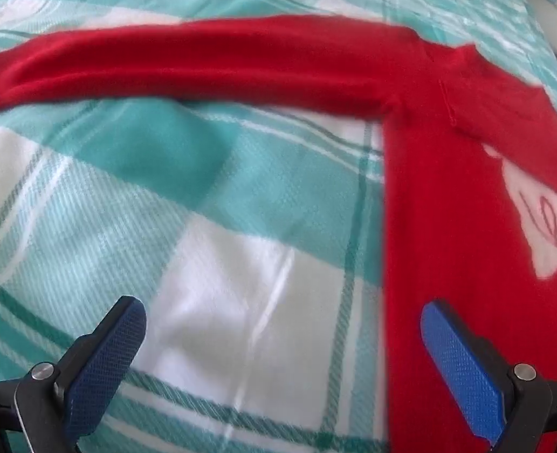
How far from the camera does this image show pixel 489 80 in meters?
0.317

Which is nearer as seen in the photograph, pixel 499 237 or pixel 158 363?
pixel 158 363

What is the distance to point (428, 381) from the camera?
12.3 centimetres

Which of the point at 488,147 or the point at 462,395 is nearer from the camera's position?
the point at 462,395

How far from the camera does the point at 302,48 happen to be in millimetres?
230

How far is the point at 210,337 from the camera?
0.384 ft

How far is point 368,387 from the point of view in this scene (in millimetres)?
121

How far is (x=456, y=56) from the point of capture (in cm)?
31.4

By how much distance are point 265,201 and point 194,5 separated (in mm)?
217

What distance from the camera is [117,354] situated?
85 mm

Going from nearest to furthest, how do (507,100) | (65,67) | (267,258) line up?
1. (267,258)
2. (65,67)
3. (507,100)

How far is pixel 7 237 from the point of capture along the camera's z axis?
115 millimetres

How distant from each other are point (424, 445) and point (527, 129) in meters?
0.328

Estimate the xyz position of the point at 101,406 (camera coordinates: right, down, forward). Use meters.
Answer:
(-0.047, 0.049, 0.071)

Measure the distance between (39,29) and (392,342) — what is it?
1.109 feet

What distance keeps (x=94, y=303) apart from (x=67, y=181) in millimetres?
64

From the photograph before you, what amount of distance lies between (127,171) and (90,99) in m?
0.067

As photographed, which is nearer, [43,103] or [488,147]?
[43,103]

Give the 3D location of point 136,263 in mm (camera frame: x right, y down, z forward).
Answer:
(-57, 16, 125)

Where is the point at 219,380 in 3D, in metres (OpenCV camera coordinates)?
(-0.021, 0.055, 0.109)

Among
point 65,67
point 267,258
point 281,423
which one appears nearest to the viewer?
point 281,423

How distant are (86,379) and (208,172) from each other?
0.115 metres

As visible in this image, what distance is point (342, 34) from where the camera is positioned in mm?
256
